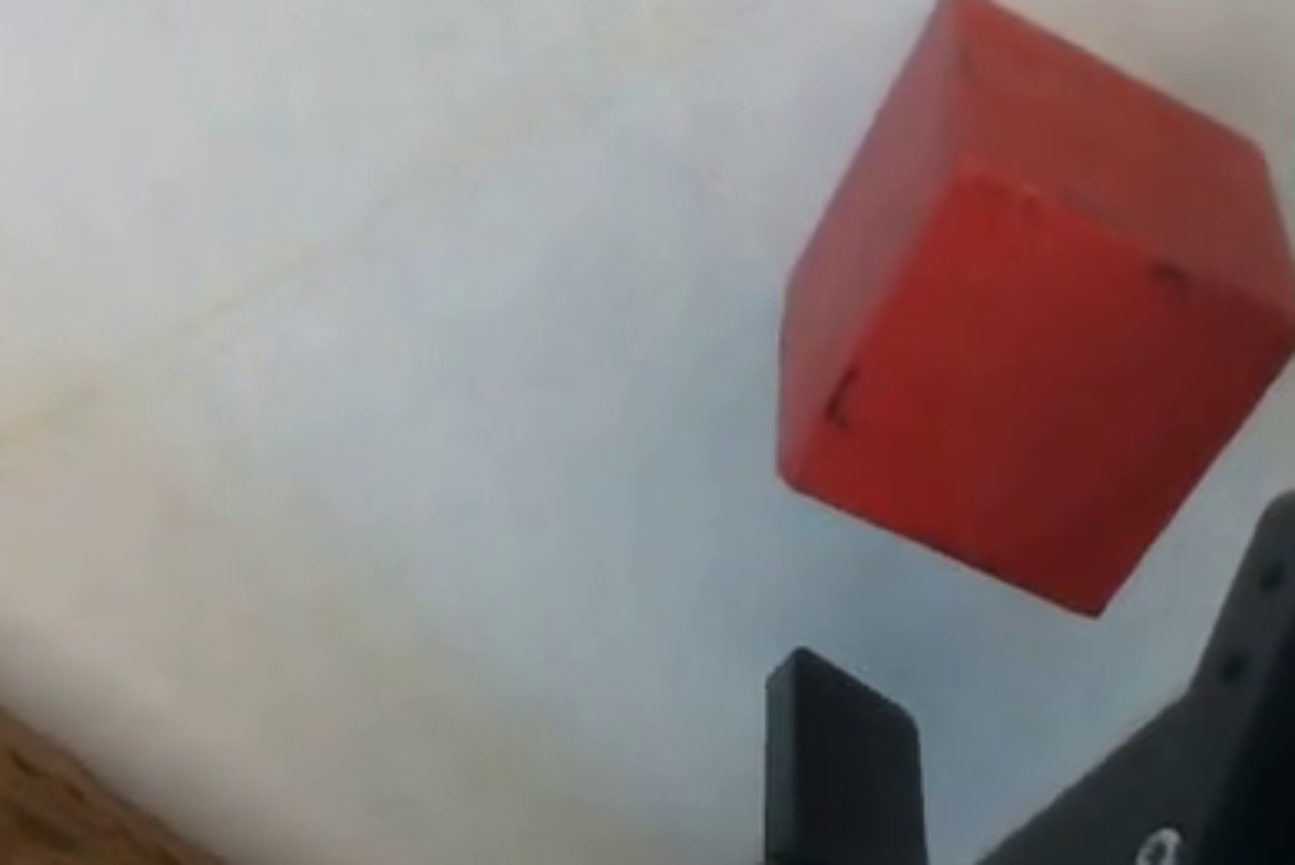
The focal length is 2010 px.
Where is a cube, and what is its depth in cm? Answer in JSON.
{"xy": [1038, 299], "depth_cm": 22.6}
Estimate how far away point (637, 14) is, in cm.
26.4
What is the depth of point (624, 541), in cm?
32.0
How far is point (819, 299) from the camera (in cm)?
26.1
